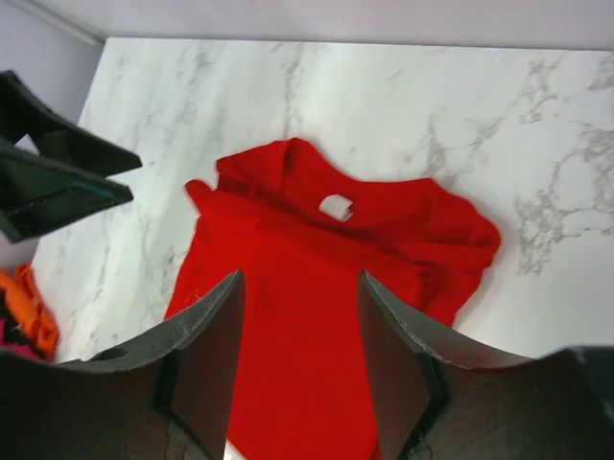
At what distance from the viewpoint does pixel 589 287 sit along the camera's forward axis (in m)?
0.202

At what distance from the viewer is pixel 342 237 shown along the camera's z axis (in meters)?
0.269

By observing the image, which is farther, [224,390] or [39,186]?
[39,186]

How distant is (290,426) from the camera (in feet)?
0.952

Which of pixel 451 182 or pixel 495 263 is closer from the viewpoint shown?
pixel 495 263

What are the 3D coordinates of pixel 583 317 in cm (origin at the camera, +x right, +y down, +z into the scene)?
(15.1, 4.7, 20.1)

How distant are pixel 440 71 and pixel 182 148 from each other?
1.014ft

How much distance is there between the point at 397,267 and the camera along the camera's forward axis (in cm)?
23.7

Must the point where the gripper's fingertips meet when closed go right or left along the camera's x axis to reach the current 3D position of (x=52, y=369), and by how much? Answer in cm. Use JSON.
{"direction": "left", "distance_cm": 2.6}

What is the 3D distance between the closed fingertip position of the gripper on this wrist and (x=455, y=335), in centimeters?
7.3

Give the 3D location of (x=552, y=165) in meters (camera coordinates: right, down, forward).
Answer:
(0.148, -0.039, 0.223)

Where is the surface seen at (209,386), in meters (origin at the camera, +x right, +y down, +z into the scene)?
(-0.024, 0.039, 0.094)

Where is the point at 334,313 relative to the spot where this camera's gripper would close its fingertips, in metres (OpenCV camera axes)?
(0.022, 0.038, 0.116)

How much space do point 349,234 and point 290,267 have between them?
0.176 feet

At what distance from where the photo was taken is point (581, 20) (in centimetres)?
20.5

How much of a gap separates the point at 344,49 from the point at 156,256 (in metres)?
0.310

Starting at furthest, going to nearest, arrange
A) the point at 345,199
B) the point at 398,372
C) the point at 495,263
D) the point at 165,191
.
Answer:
the point at 165,191 → the point at 345,199 → the point at 495,263 → the point at 398,372

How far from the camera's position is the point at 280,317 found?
29.0 centimetres

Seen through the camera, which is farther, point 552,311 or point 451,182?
point 451,182

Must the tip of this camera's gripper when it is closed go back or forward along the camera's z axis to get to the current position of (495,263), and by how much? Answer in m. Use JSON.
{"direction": "forward", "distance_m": 0.083}

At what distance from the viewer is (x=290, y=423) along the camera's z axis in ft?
0.954

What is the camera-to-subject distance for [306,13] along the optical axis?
0.319 metres

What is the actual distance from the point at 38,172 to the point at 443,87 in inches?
11.64

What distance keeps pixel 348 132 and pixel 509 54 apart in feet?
0.414

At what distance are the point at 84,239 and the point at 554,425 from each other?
25.49 inches

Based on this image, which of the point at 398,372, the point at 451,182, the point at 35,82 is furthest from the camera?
the point at 35,82

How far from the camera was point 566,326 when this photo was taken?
205 millimetres
